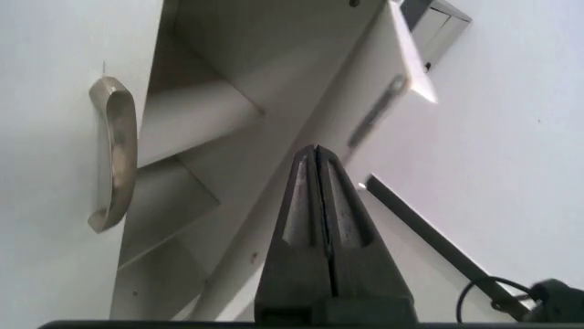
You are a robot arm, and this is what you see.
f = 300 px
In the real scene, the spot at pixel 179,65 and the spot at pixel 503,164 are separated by 115 centimeters, point to point.
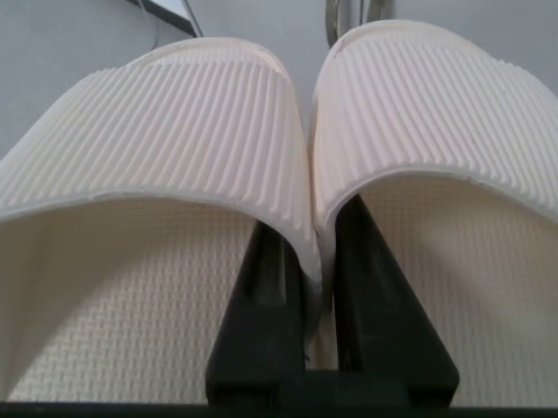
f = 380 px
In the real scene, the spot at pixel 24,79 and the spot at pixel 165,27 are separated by 54 centimeters, point to point.
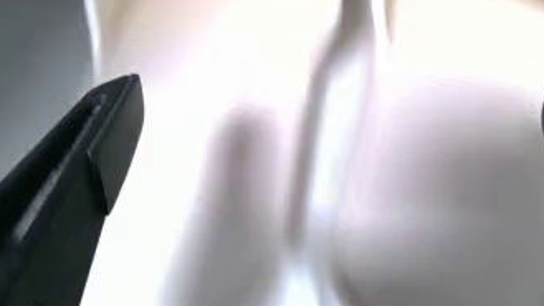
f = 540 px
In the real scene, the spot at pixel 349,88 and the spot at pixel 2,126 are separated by 12 centimeters, point to point.
